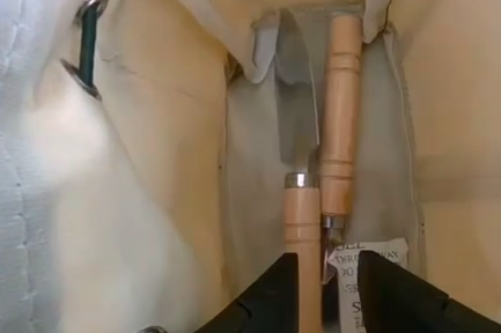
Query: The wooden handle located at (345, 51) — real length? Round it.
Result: It comes to about 9 centimetres.
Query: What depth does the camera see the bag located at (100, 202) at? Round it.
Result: Approximately 7 centimetres.
